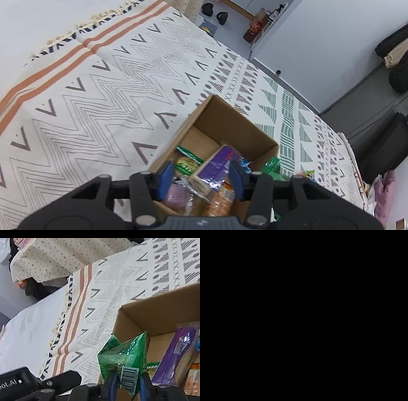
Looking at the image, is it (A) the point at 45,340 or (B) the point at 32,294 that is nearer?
(A) the point at 45,340

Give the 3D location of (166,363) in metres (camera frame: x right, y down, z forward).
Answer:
(0.095, 0.064, 0.288)

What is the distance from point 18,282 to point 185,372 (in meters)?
1.734

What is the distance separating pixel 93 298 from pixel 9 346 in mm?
649

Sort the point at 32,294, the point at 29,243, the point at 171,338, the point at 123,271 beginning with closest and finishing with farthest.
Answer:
the point at 171,338 → the point at 123,271 → the point at 29,243 → the point at 32,294

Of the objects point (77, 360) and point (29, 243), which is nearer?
point (77, 360)

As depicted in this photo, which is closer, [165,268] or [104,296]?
[165,268]

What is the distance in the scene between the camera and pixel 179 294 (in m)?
0.285

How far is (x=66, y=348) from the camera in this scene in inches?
24.72

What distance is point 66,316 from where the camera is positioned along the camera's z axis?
0.751 m

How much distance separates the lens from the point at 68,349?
0.622 metres

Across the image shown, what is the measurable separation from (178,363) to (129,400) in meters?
0.103

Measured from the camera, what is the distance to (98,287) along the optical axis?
0.715 metres

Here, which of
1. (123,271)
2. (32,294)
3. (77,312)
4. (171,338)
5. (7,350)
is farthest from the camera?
(32,294)

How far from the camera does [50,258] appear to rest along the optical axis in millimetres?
899

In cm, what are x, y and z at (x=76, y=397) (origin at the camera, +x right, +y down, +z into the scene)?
(-1.1, 3.3, 8.6)

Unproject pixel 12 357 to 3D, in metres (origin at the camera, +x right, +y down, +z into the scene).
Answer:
(-0.429, 0.177, 0.946)

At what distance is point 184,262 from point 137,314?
0.228 meters

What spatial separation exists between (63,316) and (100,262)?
25.6 centimetres

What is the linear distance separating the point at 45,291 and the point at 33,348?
0.800 m

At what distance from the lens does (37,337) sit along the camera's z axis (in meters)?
0.842

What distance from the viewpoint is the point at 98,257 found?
3.188ft

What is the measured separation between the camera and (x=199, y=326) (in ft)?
0.980
